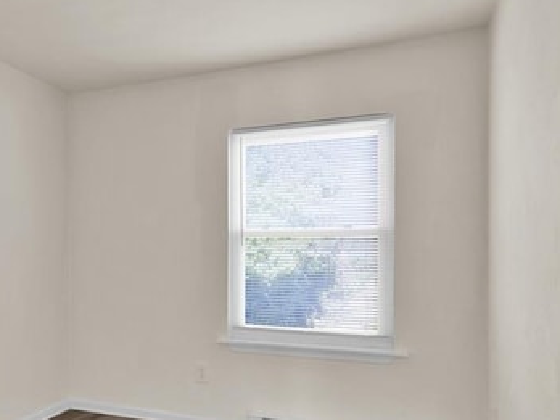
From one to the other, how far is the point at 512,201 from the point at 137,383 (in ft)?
8.47

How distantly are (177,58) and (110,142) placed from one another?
85 cm

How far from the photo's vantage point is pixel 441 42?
305 cm

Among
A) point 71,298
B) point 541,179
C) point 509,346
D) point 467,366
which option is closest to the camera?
point 541,179

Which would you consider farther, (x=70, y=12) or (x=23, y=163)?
(x=23, y=163)

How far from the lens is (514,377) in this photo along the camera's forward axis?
7.17ft

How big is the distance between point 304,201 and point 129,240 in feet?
4.23

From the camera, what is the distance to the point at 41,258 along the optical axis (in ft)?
10.5

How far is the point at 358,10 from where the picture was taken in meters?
2.68

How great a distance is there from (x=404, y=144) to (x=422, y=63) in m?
0.46

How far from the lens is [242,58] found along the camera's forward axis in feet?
10.4

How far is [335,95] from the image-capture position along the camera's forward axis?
3161 millimetres

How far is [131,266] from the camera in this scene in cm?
338

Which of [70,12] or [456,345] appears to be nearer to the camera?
[70,12]

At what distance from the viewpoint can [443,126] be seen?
3.02 meters

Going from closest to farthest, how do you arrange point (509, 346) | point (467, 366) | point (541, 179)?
point (541, 179) < point (509, 346) < point (467, 366)

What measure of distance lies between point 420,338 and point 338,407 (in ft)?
2.12

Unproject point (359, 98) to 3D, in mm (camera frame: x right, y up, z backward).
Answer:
(445, 652, -3126)

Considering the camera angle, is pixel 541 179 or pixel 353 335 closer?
pixel 541 179

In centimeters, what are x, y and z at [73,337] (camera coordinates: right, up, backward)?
(-160, -98, -344)

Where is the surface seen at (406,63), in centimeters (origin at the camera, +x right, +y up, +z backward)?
(69, 83, -309)

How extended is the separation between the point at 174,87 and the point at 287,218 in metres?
1.23

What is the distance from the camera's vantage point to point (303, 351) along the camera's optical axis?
3.05m
